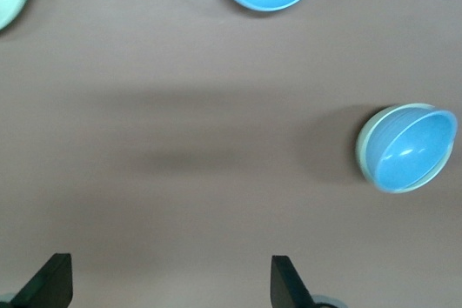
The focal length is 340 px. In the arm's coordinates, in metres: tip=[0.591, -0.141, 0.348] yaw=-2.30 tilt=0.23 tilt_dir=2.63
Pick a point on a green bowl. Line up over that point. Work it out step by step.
Green bowl: pixel (364, 153)
Where the gripper would land: (174, 104)
Offset right in the image ≈ 0.271 m
Offset up in the image ≈ -0.070 m
Image right, in the arm's axes = (cos(yaw), sin(yaw)) = (cos(-2.30), sin(-2.30)) = (-0.666, -0.746)
Image up, in the arm's axes = (-sin(yaw), cos(yaw)) = (0.746, -0.666)
Move = offset right × image right + offset up × image up = 0.271 × (-0.666, -0.746) + (-0.070) × (0.746, -0.666) = (-0.233, -0.156) m
Target = tip + move = (0.591, -0.141) + (-0.233, -0.156) = (0.358, -0.297) m
Distance to move = √((-0.233)² + (-0.156)²) = 0.280 m
Lined up before moving (within 0.02 m)? 0.280 ≥ 0.02, so no
